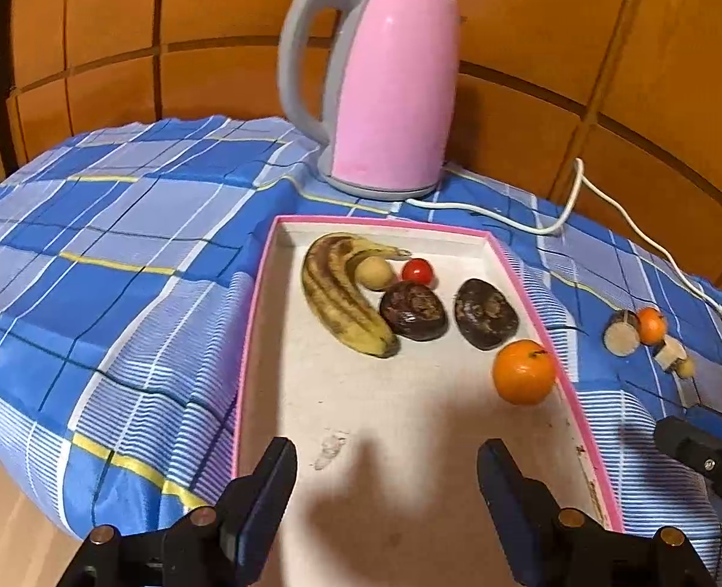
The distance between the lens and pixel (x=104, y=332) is 21.4 centimeters.
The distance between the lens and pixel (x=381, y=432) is 18.7 centimeters.
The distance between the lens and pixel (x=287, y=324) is 23.8 centimeters.
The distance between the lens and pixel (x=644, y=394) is 23.7 centimeters.
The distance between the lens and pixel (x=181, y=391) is 18.7 centimeters.
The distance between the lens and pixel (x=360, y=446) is 17.9 centimeters.
